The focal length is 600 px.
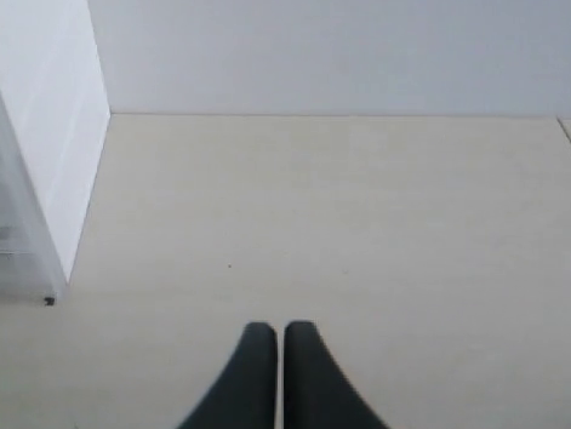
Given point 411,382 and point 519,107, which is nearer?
point 411,382

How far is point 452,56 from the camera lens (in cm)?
62.1

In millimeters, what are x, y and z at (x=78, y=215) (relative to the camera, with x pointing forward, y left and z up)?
(531, 183, 0)

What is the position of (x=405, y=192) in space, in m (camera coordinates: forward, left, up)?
(0.596, -0.120, 0.022)

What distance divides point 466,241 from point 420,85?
192 mm

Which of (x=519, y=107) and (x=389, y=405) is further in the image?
(x=519, y=107)

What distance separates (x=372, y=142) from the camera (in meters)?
0.648

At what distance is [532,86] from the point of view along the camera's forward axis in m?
0.655

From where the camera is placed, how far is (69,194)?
0.505 metres

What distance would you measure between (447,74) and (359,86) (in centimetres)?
9.5

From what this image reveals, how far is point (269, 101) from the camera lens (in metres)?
0.656

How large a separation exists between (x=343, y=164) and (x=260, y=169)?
8.8 cm

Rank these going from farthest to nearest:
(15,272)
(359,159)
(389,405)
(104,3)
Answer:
(359,159) → (104,3) → (15,272) → (389,405)

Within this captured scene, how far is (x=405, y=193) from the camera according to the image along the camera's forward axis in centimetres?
59.5

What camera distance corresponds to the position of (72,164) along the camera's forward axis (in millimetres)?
508

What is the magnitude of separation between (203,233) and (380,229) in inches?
6.49

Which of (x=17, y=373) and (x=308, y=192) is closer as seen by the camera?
(x=17, y=373)

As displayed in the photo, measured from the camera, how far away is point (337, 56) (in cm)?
61.5

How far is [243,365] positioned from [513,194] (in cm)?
55.7

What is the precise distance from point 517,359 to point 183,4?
429 mm

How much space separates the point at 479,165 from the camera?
629 millimetres

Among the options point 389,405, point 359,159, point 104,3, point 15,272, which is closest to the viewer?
point 389,405

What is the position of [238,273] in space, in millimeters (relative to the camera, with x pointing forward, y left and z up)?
(517, 41, -51)
